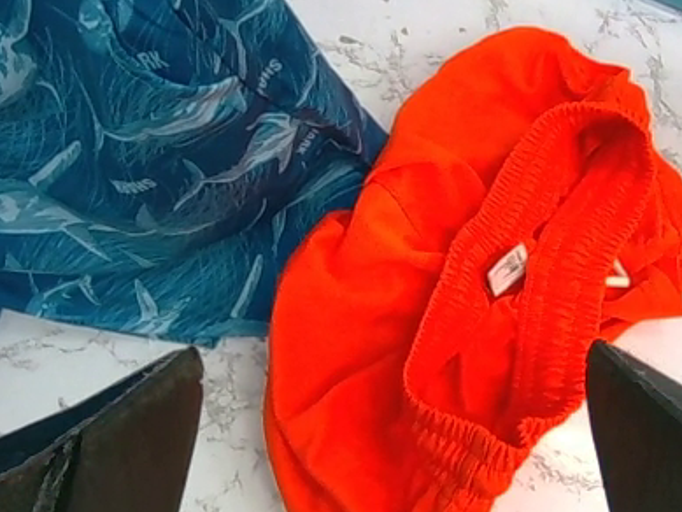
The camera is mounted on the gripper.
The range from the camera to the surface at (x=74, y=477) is 9.4cm.
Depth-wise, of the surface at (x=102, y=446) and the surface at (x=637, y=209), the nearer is the surface at (x=102, y=446).
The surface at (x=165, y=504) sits 12.8cm from the camera.
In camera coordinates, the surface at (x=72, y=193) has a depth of 36.9cm.
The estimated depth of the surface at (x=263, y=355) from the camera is 47.2cm.
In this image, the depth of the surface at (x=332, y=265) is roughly 42.1cm.
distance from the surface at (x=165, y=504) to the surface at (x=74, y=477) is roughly 3.8cm
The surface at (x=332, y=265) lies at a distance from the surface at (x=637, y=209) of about 20.2cm.
